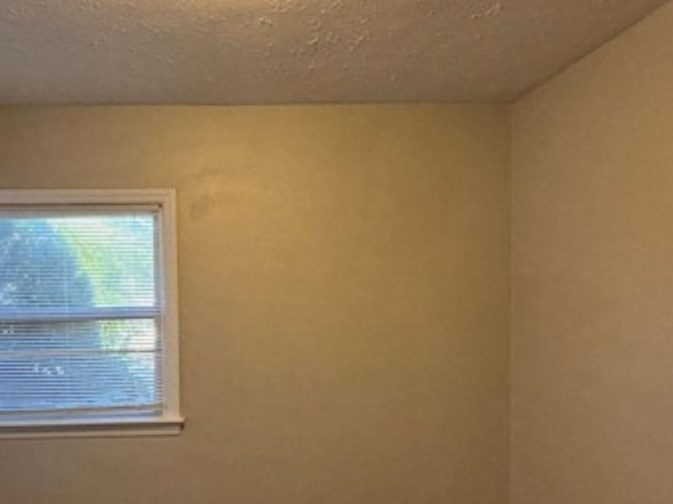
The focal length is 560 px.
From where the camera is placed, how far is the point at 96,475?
2498mm

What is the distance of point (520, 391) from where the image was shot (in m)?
2.91

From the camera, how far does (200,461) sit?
2.62m

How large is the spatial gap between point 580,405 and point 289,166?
1650 mm

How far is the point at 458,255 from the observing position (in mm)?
2972

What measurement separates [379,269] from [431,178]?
20.6 inches

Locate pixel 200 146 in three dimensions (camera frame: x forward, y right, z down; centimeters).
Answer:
(272, -68, -51)

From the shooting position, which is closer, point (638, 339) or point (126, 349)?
point (638, 339)

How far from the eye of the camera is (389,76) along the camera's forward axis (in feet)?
8.45

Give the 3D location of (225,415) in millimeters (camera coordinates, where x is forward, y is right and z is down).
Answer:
(2662, -556, 816)

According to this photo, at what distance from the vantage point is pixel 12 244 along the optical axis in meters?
2.50

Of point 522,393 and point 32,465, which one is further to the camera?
point 522,393

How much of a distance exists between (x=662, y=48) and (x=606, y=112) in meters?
0.30

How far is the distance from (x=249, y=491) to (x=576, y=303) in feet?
5.58

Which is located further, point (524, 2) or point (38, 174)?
point (38, 174)

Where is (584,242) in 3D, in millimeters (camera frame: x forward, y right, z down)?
(2500, 958, -21)

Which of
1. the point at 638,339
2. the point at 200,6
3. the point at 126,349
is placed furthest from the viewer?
the point at 126,349

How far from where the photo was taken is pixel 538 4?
2.03 metres

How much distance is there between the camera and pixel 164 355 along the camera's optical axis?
2625 mm

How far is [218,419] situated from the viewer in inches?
104

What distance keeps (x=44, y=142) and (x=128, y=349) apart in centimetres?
109

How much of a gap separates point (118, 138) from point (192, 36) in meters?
0.85

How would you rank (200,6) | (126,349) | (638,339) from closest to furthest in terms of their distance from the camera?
(200,6)
(638,339)
(126,349)
